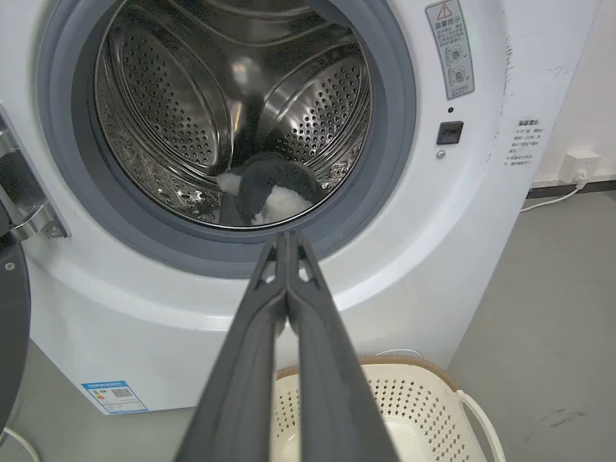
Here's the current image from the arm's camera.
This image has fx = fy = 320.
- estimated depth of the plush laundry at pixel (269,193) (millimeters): 525
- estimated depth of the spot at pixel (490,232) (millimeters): 364
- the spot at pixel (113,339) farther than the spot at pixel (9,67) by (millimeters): 177
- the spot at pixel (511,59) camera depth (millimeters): 251
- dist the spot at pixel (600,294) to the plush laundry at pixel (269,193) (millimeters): 813
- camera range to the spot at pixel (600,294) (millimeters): 746
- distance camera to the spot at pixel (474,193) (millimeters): 328
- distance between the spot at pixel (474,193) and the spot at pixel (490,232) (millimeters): 65
